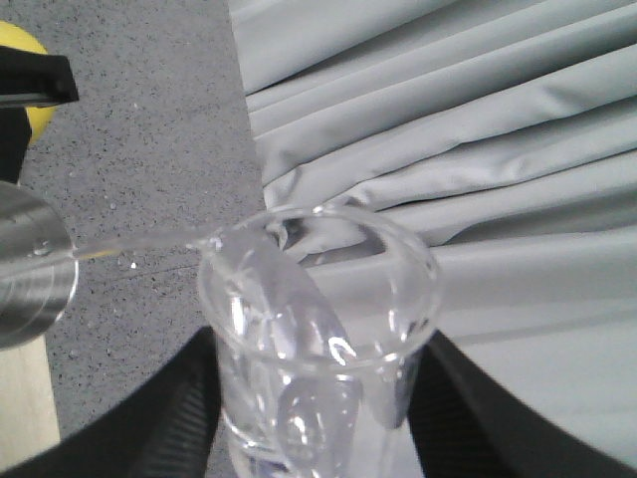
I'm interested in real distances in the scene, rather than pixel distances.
Operator: Can you estimate how far pixel [227, 140] is from pixel [249, 232]?
Robot: 19.3 inches
Operator: Estimate the camera's range to pixel [616, 53].
Robot: 17.8 inches
Operator: Could you estimate how far pixel [227, 140] is from the camera?
Robot: 22.5 inches
